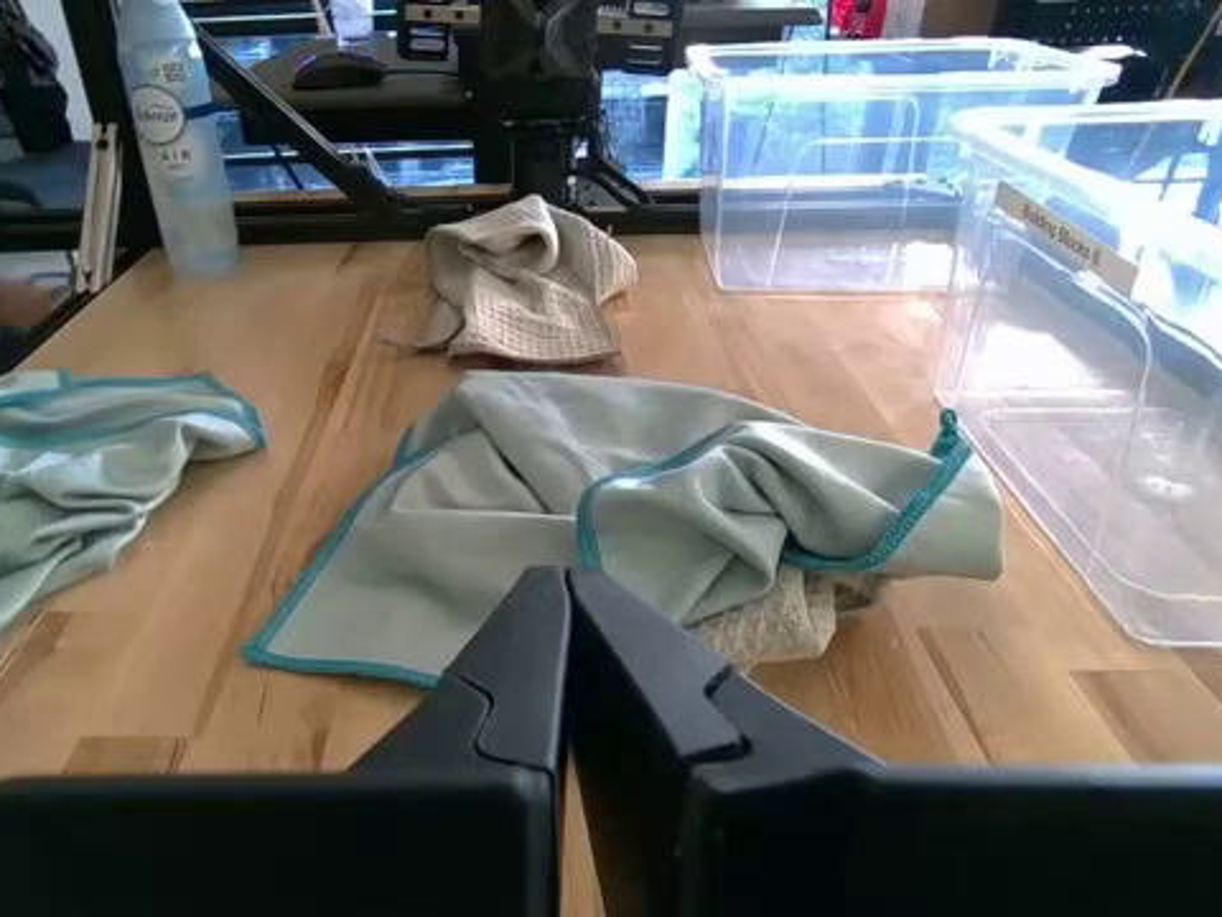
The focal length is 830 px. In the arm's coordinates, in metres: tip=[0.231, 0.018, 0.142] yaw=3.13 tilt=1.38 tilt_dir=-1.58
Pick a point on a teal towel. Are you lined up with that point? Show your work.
Teal towel: pixel (1, 500)
Where the gripper would land if lowered straight down: below the image
Error right in the image: about -0.240 m
Error up in the image: about 0.223 m
Image right, in the arm's axes = (cos(yaw), sin(yaw)) = (cos(3.13), sin(3.13)) = (-1.000, 0.012)
Image up, in the arm's axes = (-sin(yaw), cos(yaw)) = (-0.012, -1.000)
Move = error right * image right + error up * image up = -0.240 * (-1.000, 0.012) + 0.223 * (-0.012, -1.000) = (0.237, -0.226) m
New position = tip + move = (0.231, 0.018) + (0.237, -0.226) = (0.468, -0.208) m
Distance to move = sqrt(0.237^2 + (-0.226)^2) = 0.327 m
Lined up (within 0.02 m)? 0.327 >= 0.02, so no
